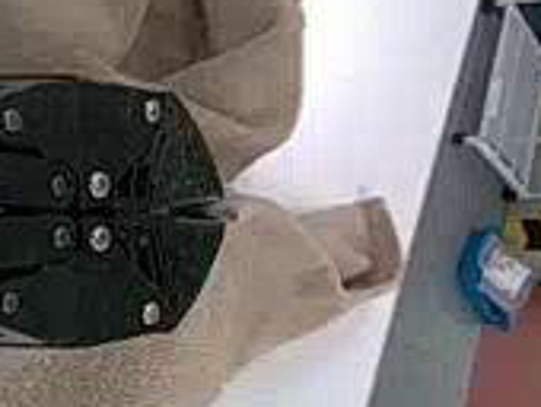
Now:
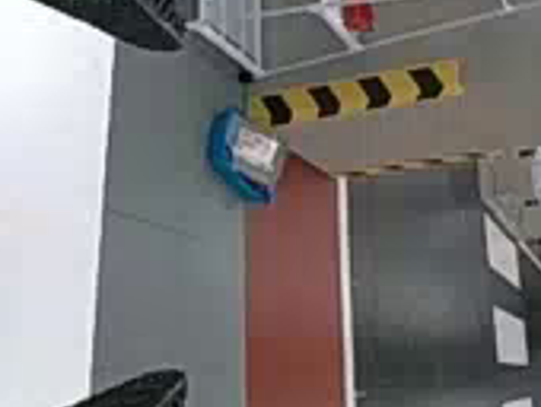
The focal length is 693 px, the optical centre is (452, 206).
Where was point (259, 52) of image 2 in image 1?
[528, 175]
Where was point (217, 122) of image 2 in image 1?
[473, 239]
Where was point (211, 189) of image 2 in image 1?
[452, 306]
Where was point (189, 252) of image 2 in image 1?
[418, 370]
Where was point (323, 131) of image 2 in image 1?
out of view
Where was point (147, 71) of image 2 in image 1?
hidden
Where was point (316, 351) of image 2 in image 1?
out of view
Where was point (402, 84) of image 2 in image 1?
out of view
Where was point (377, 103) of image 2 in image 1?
out of view
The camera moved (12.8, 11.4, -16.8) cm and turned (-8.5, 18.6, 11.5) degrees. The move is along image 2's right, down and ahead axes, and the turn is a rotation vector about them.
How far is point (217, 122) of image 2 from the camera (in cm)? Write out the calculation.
Same point in image 1: (473, 239)
Lens distortion: small
Corrected for the turn = (473, 239) rotated by (8.5, -18.6, -11.5) degrees = (239, 153)
Disparity in y = 153 − 122 = 31 px
Pixels from centre = 153 − 206 = -53 px
Depth = (focal length × move down − pixels from centre × move ahead) ÷ disparity = (693 × 11.4 − (-53) × (-16.8)) ÷ 31 = (7900.2 − 890.4) ÷ 31 = 7009.8 ÷ 31 = 226.1 cm
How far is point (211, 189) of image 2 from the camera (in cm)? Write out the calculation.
Same point in image 1: (452, 306)
Lens distortion: small
Corrected for the turn = (452, 306) rotated by (8.5, -18.6, -11.5) degrees = (232, 226)
Disparity in y = 226 − 189 = 37 px
Pixels from centre = 226 − 206 = 20 px
Depth = (focal length × move down − pixels from centre × move ahead) ÷ disparity = (693 × 11.4 − 20 × (-16.8)) ÷ 37 = (7900.2 − (-336)) ÷ 37 = 8236.2 ÷ 37 = 222.6 cm
